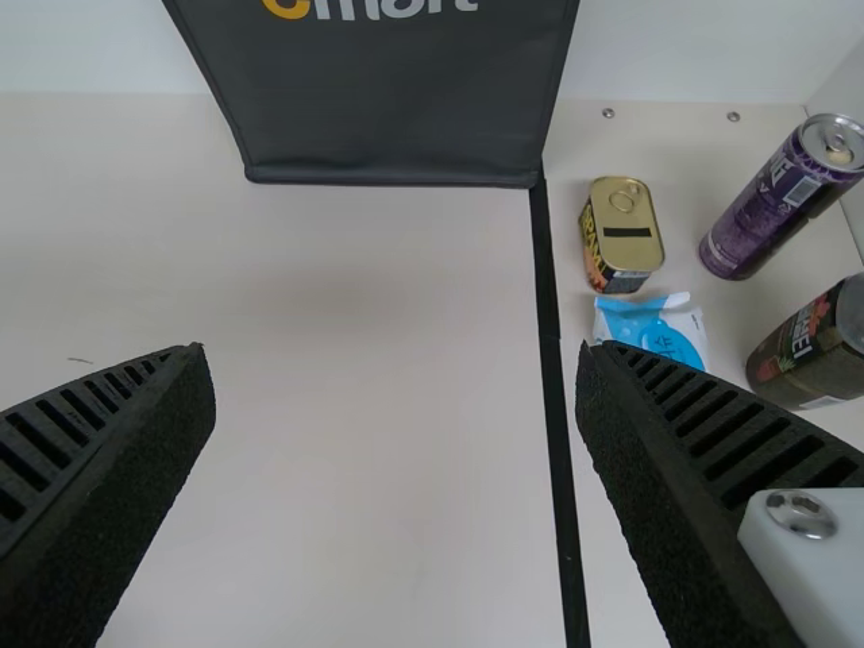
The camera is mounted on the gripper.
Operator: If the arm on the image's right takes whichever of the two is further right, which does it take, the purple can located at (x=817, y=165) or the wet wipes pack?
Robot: The purple can
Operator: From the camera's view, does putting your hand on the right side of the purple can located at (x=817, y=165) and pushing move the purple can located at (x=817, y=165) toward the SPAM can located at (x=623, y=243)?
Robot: Yes
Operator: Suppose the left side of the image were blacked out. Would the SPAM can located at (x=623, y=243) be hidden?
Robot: No
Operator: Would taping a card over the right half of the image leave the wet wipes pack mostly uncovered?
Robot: No
